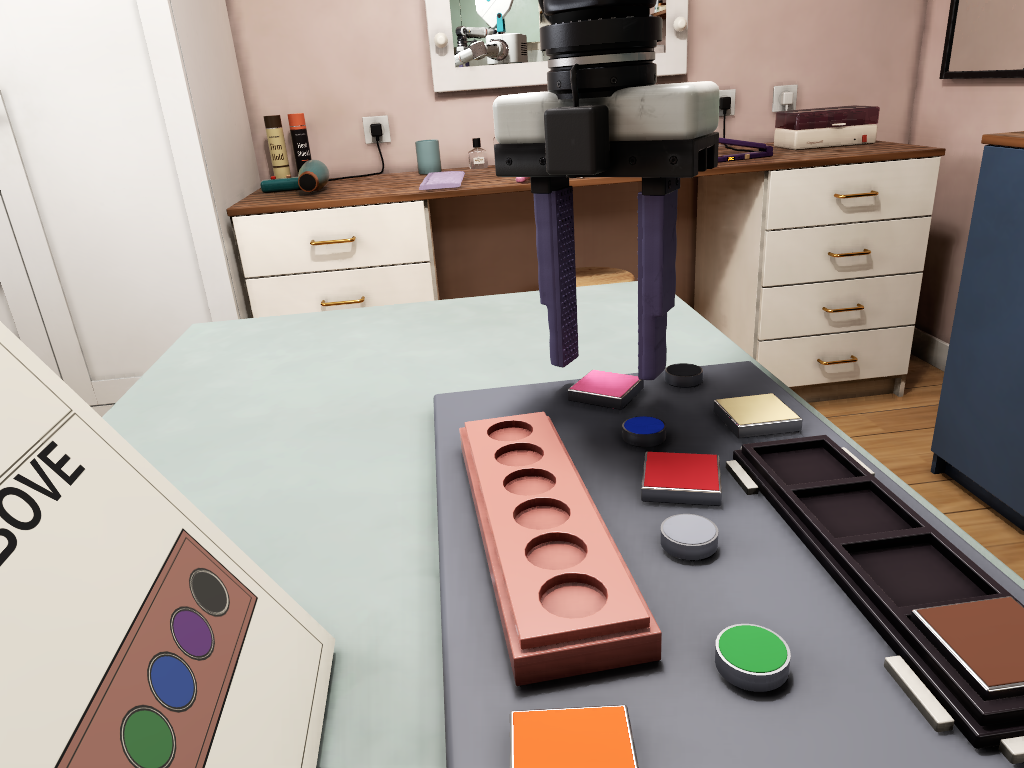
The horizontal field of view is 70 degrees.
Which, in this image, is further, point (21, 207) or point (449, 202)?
point (449, 202)

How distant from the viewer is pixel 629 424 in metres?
0.439

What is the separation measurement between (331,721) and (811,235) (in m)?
2.137

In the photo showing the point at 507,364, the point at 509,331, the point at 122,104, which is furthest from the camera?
the point at 122,104

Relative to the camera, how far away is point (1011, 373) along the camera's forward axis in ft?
5.243

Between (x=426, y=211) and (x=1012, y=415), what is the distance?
1.495 meters

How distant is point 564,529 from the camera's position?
1.067 ft

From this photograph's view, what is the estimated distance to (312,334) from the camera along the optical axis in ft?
2.370

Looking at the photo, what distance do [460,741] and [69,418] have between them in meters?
0.172

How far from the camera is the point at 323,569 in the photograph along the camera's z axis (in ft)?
1.194

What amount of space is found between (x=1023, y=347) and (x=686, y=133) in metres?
1.541

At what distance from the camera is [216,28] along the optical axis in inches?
81.32

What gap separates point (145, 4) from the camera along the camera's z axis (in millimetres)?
1681

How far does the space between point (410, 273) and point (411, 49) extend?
0.819 meters

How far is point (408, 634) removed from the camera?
31.7cm

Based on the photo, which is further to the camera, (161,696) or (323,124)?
(323,124)

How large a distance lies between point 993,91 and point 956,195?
13.06 inches

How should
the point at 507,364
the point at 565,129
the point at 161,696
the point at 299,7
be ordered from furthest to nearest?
1. the point at 299,7
2. the point at 507,364
3. the point at 565,129
4. the point at 161,696

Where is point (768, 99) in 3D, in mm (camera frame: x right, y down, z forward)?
(885, -982, 2502)

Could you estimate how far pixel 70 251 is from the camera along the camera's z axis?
1.874 meters

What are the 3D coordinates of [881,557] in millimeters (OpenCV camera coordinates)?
(159, 75, 312)

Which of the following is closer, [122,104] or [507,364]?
[507,364]

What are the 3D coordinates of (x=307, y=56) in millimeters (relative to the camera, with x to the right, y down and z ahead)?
(-646, -1035, 2291)
